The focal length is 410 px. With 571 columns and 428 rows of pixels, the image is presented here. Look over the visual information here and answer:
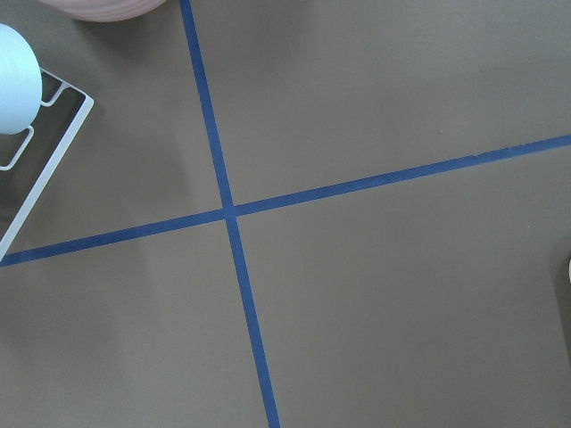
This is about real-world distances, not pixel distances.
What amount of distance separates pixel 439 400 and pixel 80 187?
0.38m

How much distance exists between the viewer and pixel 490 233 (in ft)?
1.26

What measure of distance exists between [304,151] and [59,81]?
22.6 cm

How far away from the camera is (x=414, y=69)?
389 millimetres

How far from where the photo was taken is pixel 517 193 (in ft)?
1.27

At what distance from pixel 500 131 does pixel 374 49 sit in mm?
141

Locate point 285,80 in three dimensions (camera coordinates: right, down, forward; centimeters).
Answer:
(-0.1, -12.6, 38.4)

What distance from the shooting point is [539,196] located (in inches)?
15.22

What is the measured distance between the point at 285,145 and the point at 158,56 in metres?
0.14

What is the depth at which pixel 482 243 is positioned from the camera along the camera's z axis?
38.3 cm

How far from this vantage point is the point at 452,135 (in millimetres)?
387

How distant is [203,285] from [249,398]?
0.353 feet

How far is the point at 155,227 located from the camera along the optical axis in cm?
37.4

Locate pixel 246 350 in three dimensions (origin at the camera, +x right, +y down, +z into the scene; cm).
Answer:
(-3.5, 12.0, 37.1)

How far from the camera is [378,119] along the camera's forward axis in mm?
385

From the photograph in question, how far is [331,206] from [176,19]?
0.23 m

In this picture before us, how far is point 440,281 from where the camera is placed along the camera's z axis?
38.0 centimetres

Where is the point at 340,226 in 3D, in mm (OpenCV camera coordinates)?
(50, 10, 379)
